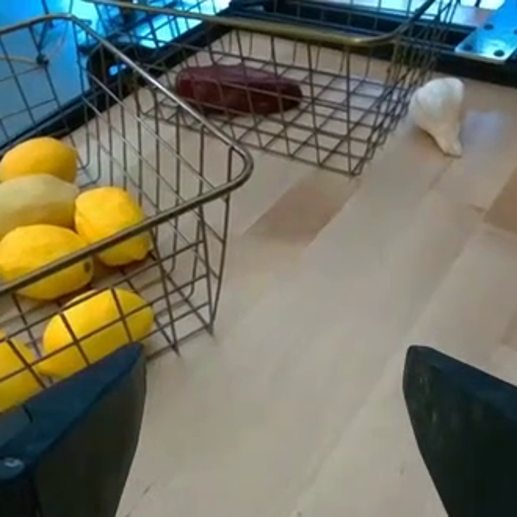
Suppose the white garlic bulb and a cup placed at the exact middle of the image trade positions. Which way does the cup travel, right or left?
right
If the white garlic bulb were pushed a little toward the right edge of the frame, would it get farther from the centre?
yes
